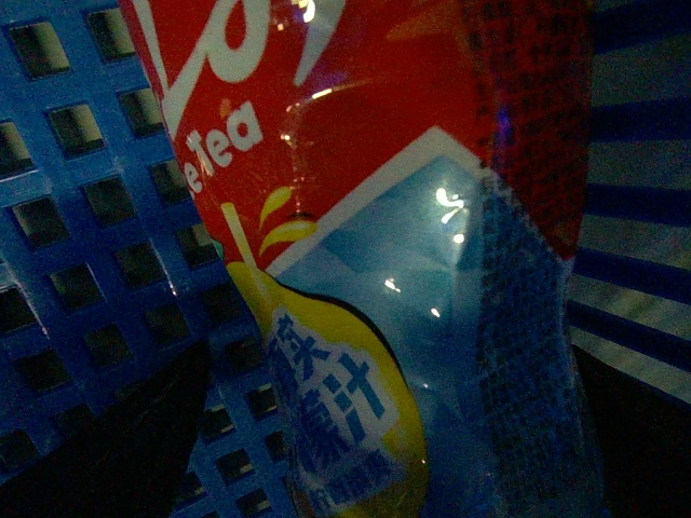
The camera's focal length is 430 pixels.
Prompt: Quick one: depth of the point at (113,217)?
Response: roughly 3.6 inches

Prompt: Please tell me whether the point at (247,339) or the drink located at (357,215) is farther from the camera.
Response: the point at (247,339)

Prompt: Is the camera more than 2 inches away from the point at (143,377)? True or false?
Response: true

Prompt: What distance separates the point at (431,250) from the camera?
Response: roughly 2.1 inches

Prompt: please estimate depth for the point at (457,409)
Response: roughly 2.4 inches

